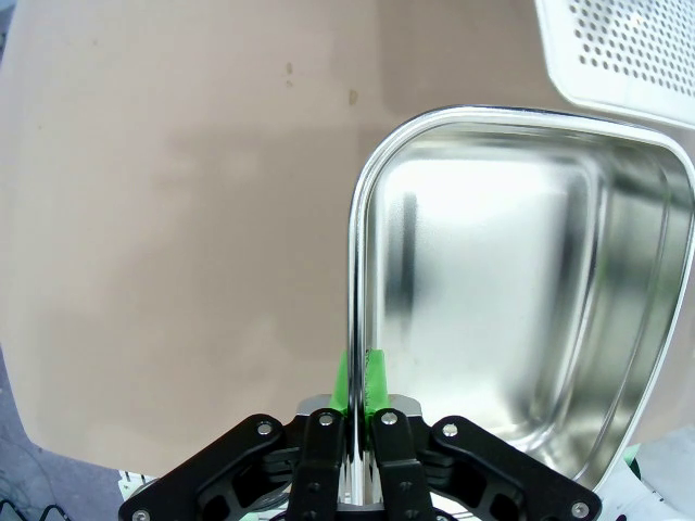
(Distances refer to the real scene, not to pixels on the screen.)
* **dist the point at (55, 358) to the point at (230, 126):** 30 centimetres
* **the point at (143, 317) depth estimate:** 33 centimetres
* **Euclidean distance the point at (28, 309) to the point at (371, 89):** 40 centimetres
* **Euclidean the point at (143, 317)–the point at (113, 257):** 6 centimetres
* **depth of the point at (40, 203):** 29 centimetres
